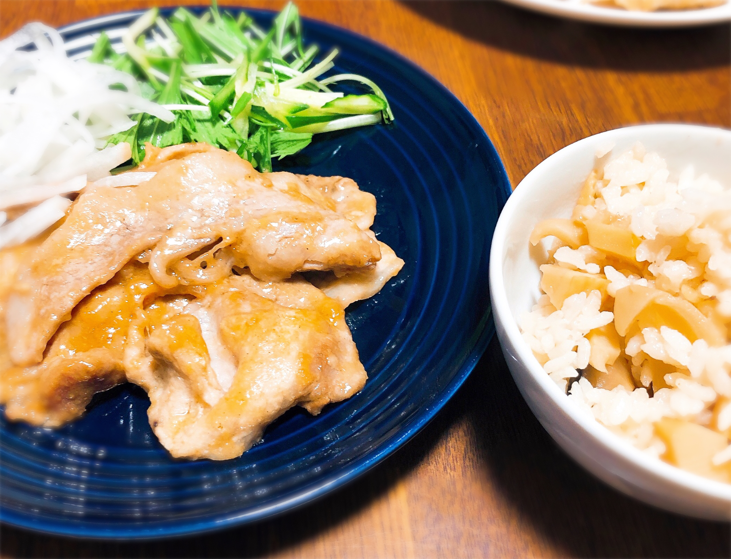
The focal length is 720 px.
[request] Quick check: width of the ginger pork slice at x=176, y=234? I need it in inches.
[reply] 2.0 inches
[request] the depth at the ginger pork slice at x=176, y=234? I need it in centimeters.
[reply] 27.4 centimeters
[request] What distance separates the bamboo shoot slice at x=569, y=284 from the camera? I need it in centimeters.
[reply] 24.5 centimeters
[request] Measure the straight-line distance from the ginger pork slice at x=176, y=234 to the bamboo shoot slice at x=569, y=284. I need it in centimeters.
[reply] 14.6 centimeters
